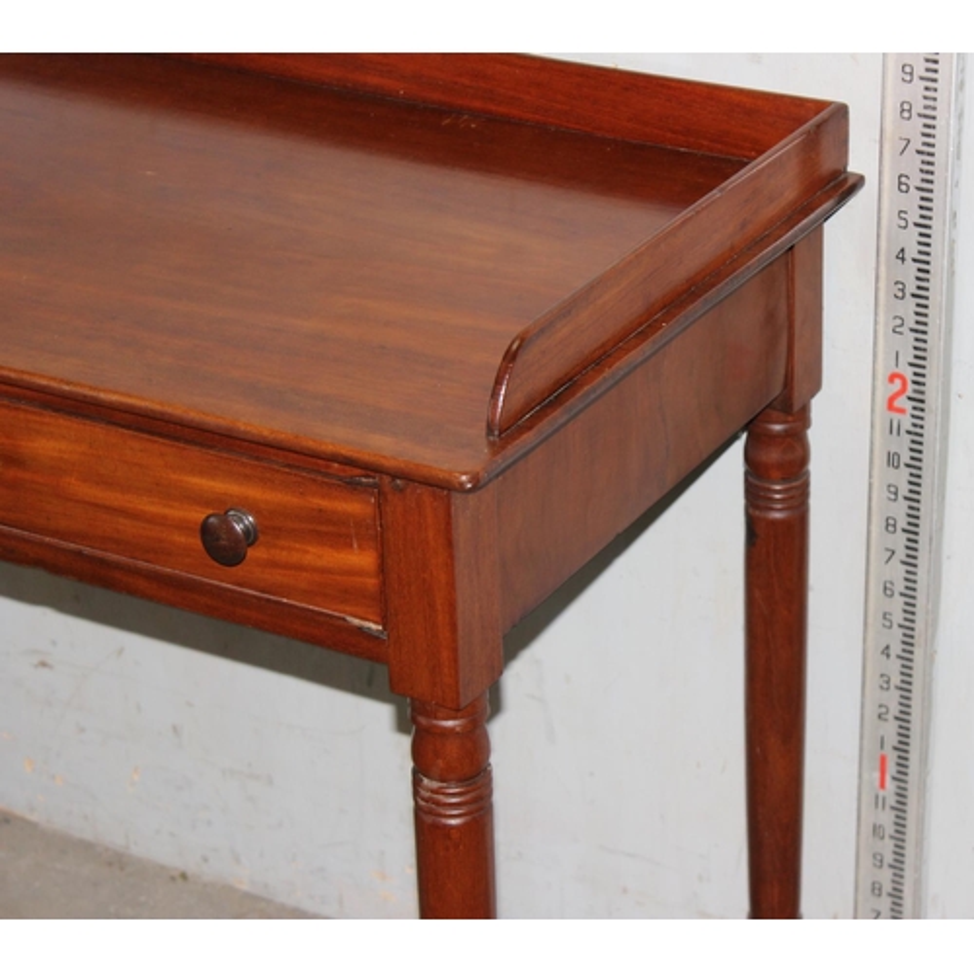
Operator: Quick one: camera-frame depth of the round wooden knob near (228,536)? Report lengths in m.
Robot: It's roughly 1.90 meters from the lens.
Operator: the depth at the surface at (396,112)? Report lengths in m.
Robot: That's 2.28 meters.
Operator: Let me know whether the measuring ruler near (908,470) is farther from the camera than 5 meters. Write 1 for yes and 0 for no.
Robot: 0
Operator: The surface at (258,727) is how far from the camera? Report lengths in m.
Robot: About 2.71 meters from the camera.
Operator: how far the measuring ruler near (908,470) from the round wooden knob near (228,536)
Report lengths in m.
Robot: That's roughly 0.62 meters.
